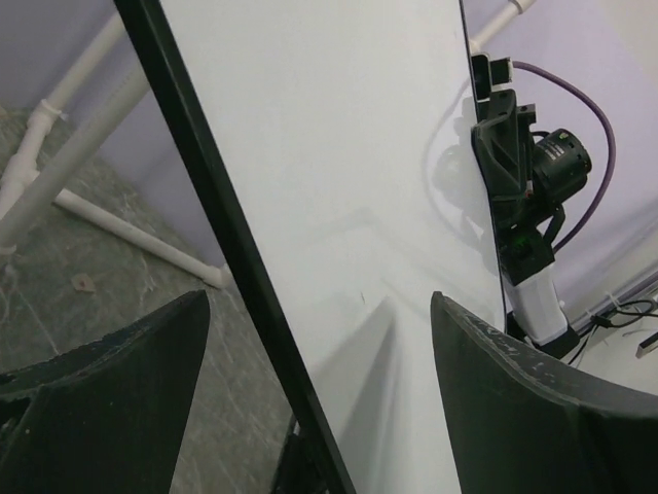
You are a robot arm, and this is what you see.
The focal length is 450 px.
<question>What's the z-distance of the surface at [645, 345] from the camera?</question>
<answer>77.1cm</answer>
<question>From the camera's viewpoint, is the surface at [268, 293] closer in than the surface at [599, 320]?</question>
<answer>yes</answer>
<question>Which is nearer to the camera, would you say: the surface at [606, 99] or the surface at [507, 248]?</question>
<answer>the surface at [507, 248]</answer>
<question>What is the direct line distance between the surface at [507, 248] and the surface at [599, 320]?</question>
<answer>45.1cm</answer>
<question>Please determine how far apart the surface at [606, 99] and the surface at [645, 345] are.</question>
<answer>47.0cm</answer>
<question>The surface at [625, 242] — depth?</question>
<answer>93.4cm</answer>
<question>Has the surface at [333, 467] got more than 30cm of space between it and the camera?</question>
<answer>no</answer>
